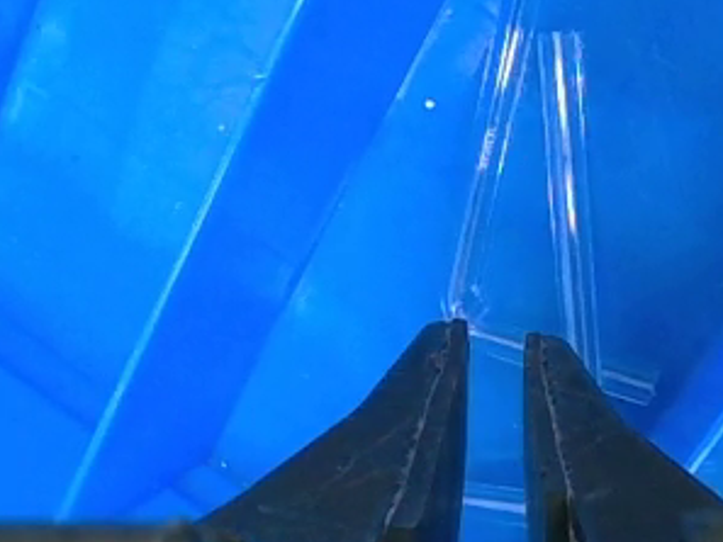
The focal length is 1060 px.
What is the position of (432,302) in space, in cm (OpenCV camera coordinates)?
(1.5, 0.6, 22.1)

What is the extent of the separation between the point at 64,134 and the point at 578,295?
4.80 inches

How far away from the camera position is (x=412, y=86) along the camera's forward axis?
210mm

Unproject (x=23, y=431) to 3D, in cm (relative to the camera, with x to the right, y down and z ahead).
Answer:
(-7.0, 3.3, 23.4)

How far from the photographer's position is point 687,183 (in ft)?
0.63

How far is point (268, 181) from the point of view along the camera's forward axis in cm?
18.5

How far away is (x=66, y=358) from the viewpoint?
25.8 cm

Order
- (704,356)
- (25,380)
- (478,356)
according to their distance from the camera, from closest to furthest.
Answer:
(704,356) → (478,356) → (25,380)

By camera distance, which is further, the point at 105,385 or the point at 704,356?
the point at 105,385

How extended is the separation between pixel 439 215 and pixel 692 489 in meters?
0.13

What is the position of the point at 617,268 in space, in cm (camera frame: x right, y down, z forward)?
(5.0, -0.1, 20.3)

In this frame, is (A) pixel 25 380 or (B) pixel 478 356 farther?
(A) pixel 25 380

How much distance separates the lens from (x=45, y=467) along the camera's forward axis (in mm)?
227

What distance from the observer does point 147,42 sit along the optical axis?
234 mm

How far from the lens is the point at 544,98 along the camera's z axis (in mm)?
200

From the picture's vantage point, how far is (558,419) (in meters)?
0.10

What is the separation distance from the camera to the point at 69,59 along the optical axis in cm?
24.3

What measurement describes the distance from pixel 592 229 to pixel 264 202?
0.209 ft

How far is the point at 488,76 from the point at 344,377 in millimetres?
74

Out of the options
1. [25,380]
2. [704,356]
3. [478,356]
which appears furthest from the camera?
[25,380]

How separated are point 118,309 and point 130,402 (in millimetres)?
64

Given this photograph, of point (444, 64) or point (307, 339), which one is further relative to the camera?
point (307, 339)
